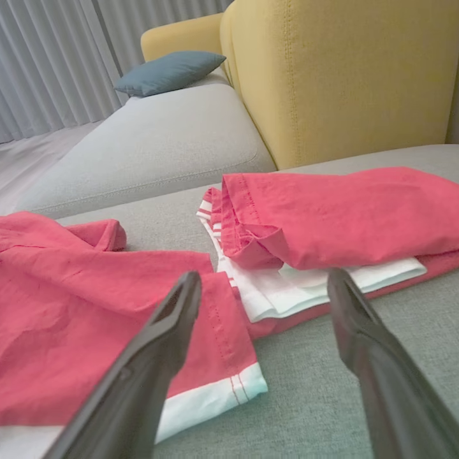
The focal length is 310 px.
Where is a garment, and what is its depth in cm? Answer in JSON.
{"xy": [377, 215], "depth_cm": 23.9}
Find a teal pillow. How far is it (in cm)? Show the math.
Location: (167, 74)
Edges: (121, 91), (218, 54)
Apparent size = √((218 − 121)² + (91 − 54)²) = 104 px
Physical size ≈ 54.5 cm
Distance from the camera = focal length × physical size / apparent size = 310 × 54.5 / 104 = 162.5 cm
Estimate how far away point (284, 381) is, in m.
0.183
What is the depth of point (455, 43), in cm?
48.4
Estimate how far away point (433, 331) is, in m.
0.193
